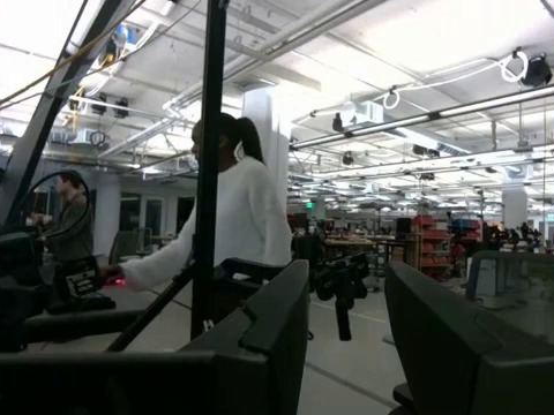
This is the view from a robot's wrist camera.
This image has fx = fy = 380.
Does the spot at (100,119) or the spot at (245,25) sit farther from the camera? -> Ranking the spot at (100,119) and the spot at (245,25) by depth, the farther comes out as the spot at (100,119).
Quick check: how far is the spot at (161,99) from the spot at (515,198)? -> The real-world distance between the spot at (161,99) and the spot at (515,198) is approximately 4.79 meters.
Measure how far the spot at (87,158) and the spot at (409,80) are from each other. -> The segment joining the spot at (87,158) and the spot at (409,80) has a length of 4.23 meters.
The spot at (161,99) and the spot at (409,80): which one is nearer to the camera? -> Between the spot at (409,80) and the spot at (161,99), the nearer to the camera turns out to be the spot at (409,80).
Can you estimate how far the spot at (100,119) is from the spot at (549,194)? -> From the spot at (549,194) to the spot at (100,119) it is 6.00 meters.
